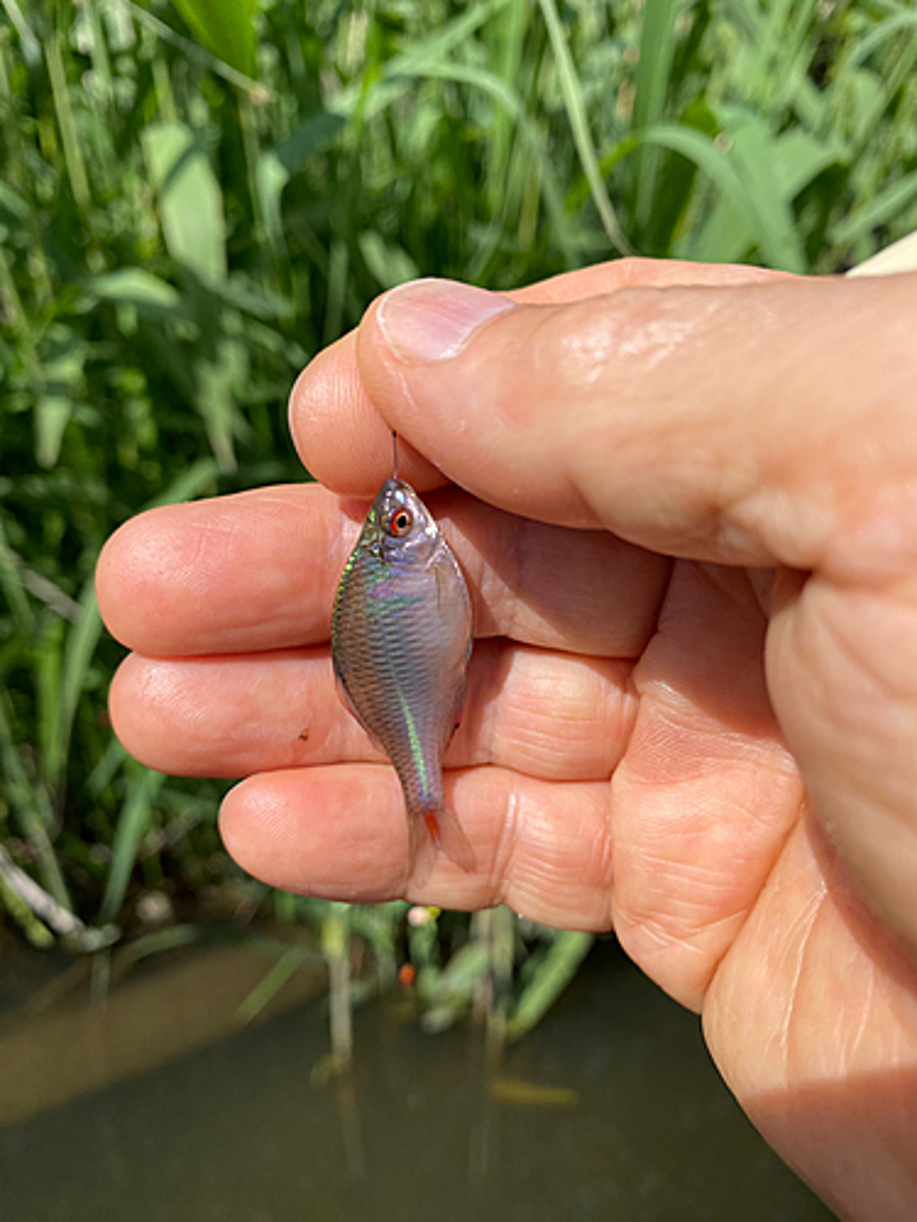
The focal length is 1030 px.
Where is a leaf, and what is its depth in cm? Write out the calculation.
Location: (187, 199)
Opposite edges: (165, 123), (209, 279)
Span in pixels = sqrt((209 - 165)**2 + (279 - 123)**2) = 162 px
Real span ~ 6.0 cm
Depth = focal length * real span / span in pixels = 1030 * 6.0 / 162 = 38.1 cm
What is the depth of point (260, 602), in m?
0.386
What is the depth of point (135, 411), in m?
0.482
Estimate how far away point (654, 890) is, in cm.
39.1
